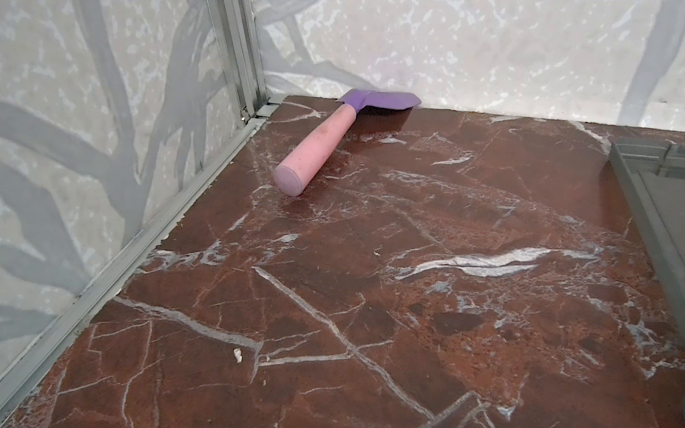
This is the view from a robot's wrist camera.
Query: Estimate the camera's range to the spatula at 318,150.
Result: 33 cm
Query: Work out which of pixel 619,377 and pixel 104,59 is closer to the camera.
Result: pixel 619,377
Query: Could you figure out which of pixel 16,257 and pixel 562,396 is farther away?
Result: pixel 16,257
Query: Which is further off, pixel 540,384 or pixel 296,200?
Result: pixel 296,200
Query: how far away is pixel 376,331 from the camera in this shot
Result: 22 cm
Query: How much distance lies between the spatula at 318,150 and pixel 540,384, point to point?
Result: 22 cm
